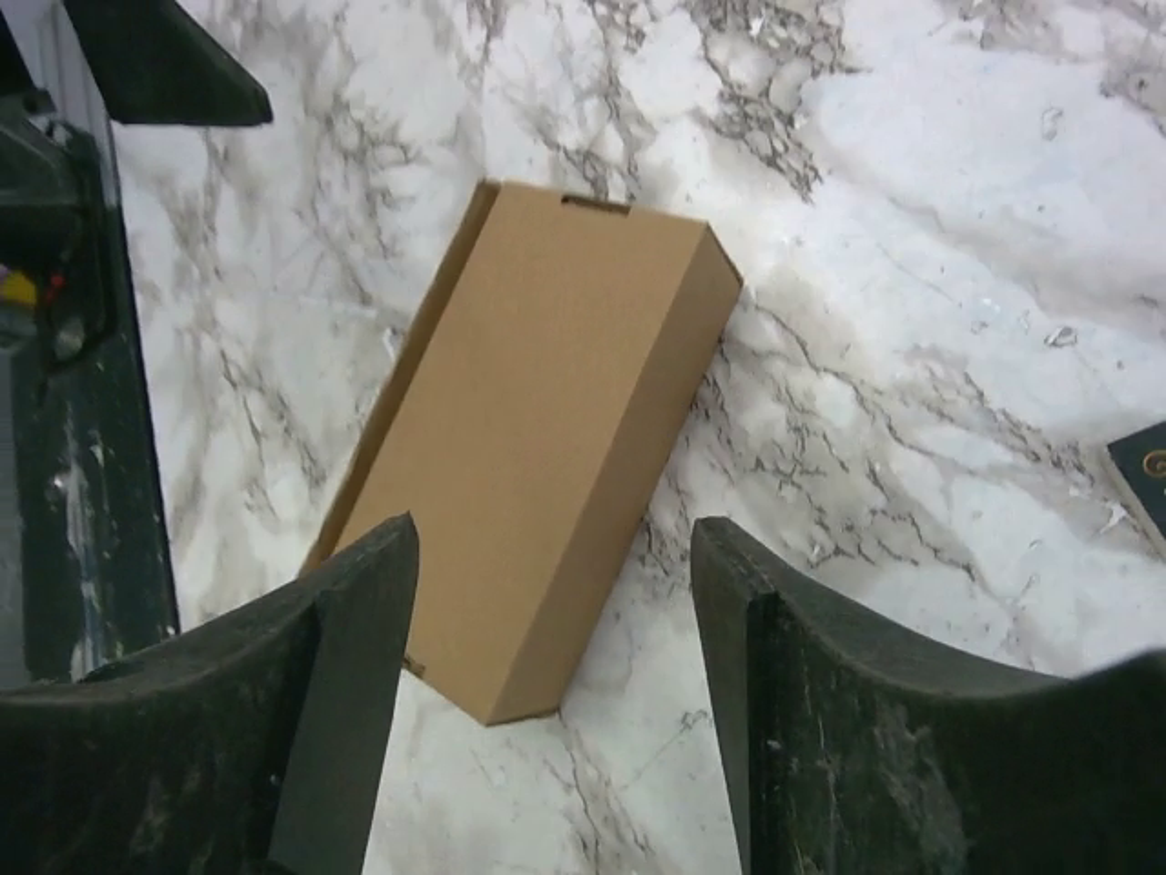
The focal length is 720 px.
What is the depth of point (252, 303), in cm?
41.7
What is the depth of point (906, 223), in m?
0.260
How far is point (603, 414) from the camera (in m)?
0.239
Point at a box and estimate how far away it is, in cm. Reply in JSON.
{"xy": [529, 414], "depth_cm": 25.1}
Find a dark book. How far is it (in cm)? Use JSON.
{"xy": [1135, 456], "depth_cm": 20.7}
